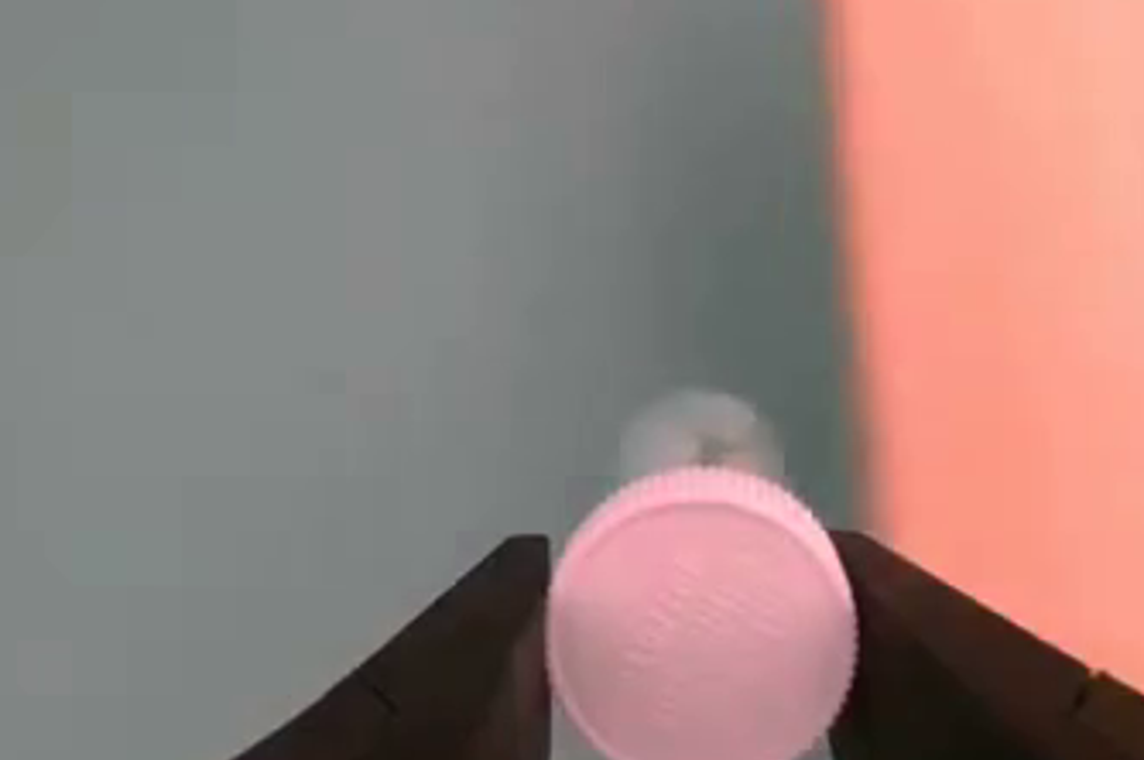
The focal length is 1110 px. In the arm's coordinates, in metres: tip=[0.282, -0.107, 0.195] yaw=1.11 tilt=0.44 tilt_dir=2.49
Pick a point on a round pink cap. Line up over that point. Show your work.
Round pink cap: at (697, 583)
Spot straight below the gripper: (677, 574)
Gap right in the picture: about -0.002 m
Gap up in the picture: about 0.002 m
Picture right, in the arm's axes = (cos(yaw), sin(yaw)) = (cos(1.11), sin(1.11)) = (0.445, 0.896)
Picture up, in the arm's axes = (-sin(yaw), cos(yaw)) = (-0.896, 0.445)
Move = gap right * picture right + gap up * picture up = -0.002 * (0.445, 0.896) + 0.002 * (-0.896, 0.445) = (-0.003, -0.001) m
Goal = tip + move = (0.282, -0.107) + (-0.003, -0.001) = (0.279, -0.108) m
Length of the move = sqrt((-0.003)^2 + (-0.001)^2) = 0.003 m
Lined up before moving (within 0.02 m)? 0.003 < 0.02, so yes
